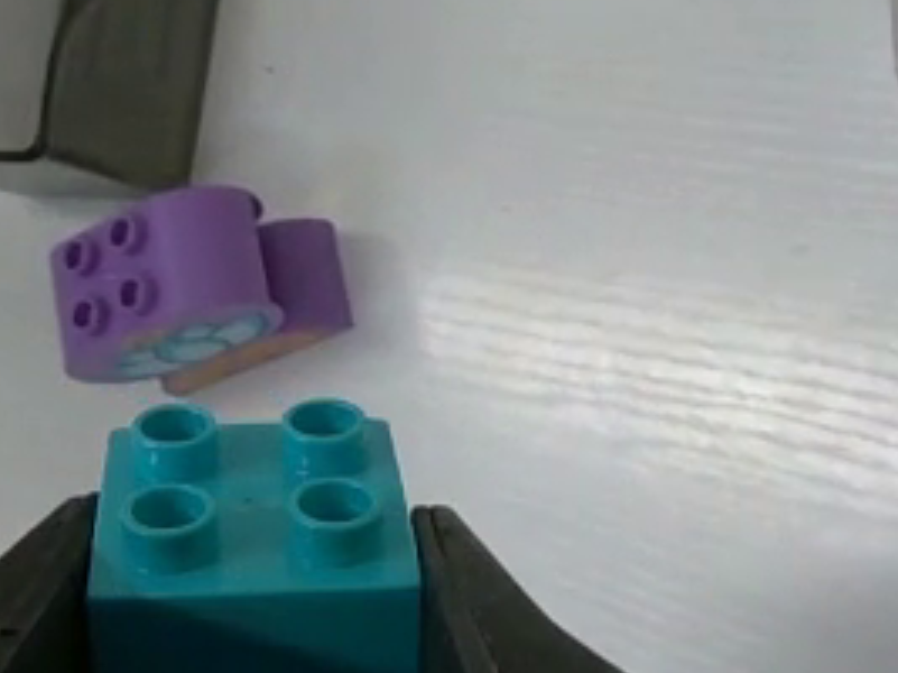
Question: Taking image rows numbered from the top, is the row of the cyan lego located at x=257, y=546 minus the row of the purple lego located at x=183, y=291 positive or negative?
A: negative B: positive
Answer: B

Question: Which side of the image centre is crowded by the purple lego located at x=183, y=291, right or left?
A: right B: left
Answer: B

Question: If depth keying removed only the more distant of the cyan lego located at x=257, y=546 and the purple lego located at x=183, y=291, would the purple lego located at x=183, y=291 disappear from the picture?
A: yes B: no
Answer: A

